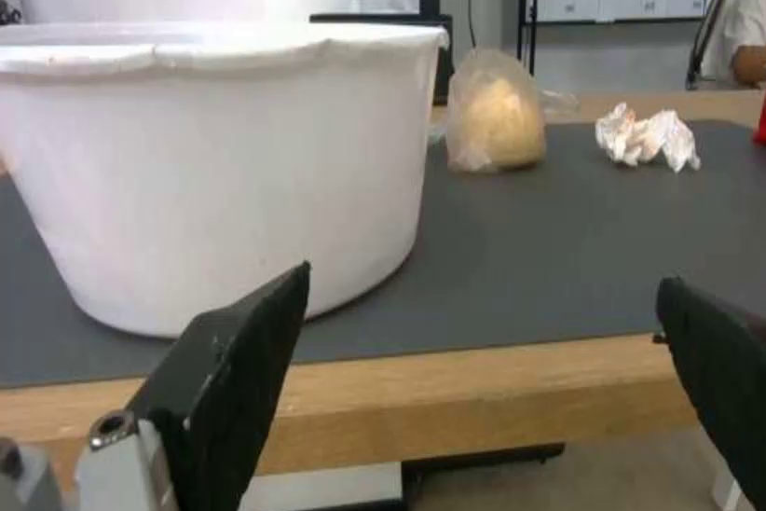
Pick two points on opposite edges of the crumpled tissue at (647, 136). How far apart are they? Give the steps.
Real size ≈ 8.9 cm
Endpoints: (595, 130), (695, 143)
Size in pixels = sqrt((695 - 595)^2 + (143 - 130)^2) = 101 px
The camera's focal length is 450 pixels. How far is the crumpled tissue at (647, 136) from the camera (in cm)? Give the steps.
Depth = focal length * real size / size in pixels = 450 * 8.9 / 101 = 39.7 cm
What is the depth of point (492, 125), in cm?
38.6
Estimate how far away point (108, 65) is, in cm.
14.3
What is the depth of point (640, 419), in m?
0.197
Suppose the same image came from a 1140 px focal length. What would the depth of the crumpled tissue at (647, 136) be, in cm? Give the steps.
Depth = focal length * real size / size in pixels = 1140 * 8.9 / 101 = 100.5 cm
